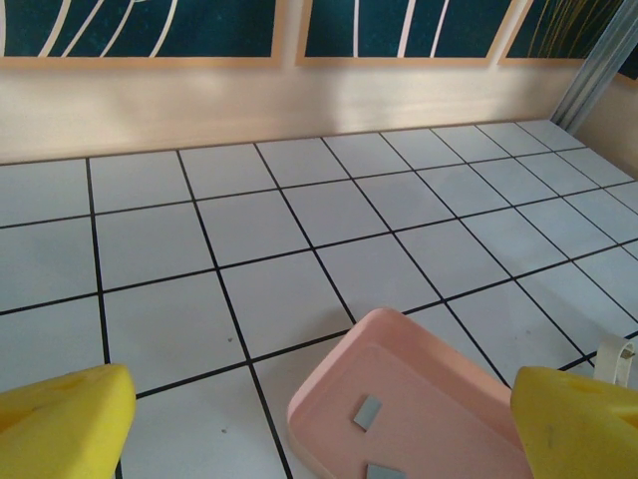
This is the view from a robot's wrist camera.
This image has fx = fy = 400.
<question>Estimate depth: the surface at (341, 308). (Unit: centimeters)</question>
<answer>I'd say 36.5cm.</answer>
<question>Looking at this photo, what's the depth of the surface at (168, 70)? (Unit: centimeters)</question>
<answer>About 42.6cm.</answer>
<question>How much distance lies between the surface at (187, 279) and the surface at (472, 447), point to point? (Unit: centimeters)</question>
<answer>Looks like 27.0cm.</answer>
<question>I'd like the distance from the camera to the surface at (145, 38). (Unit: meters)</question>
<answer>The camera is 0.396m from the surface at (145, 38).</answer>
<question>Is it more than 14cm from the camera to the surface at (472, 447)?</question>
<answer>yep</answer>
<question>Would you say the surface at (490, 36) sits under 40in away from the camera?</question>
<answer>yep</answer>
